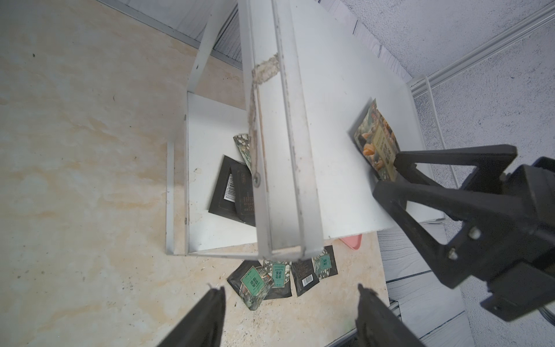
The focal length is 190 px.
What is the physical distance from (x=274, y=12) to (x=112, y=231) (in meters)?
0.36

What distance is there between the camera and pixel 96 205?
29.8 cm

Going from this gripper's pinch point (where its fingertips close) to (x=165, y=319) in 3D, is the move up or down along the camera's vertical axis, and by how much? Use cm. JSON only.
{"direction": "down", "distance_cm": 15.6}

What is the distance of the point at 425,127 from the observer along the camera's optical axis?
72.1cm

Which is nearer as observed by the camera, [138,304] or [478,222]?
[478,222]

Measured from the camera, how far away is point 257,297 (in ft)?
1.36

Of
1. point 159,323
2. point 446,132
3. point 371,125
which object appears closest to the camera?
point 371,125

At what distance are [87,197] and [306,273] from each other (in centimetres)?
46.3

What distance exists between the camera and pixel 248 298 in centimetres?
40.4

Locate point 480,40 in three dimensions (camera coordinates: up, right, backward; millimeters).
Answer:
(393, 570, -567)

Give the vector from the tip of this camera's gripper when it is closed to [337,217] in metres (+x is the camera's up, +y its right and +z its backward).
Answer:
(0.031, 0.033, -0.028)

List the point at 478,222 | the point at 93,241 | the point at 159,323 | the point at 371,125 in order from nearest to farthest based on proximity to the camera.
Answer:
the point at 478,222 → the point at 371,125 → the point at 93,241 → the point at 159,323

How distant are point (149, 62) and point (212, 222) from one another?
0.37 meters

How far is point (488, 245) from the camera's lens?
10.2cm

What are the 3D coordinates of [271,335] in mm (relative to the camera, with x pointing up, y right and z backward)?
(-305, -28, -420)

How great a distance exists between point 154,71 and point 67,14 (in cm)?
13.3

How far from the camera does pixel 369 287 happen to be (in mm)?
663

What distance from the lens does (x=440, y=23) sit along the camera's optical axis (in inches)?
20.32

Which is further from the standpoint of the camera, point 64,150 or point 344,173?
point 64,150

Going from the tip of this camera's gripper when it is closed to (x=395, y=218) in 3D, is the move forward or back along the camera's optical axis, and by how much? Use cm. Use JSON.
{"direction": "forward", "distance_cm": 5.1}

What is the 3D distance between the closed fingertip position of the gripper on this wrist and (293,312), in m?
0.44

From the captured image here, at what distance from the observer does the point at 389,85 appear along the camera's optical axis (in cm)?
23.6

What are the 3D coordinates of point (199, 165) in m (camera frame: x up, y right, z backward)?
(0.022, -0.109, -0.249)

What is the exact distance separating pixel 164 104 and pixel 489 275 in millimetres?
500

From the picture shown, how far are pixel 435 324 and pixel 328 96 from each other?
0.86 meters

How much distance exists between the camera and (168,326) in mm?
318

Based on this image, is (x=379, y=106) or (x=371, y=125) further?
(x=379, y=106)
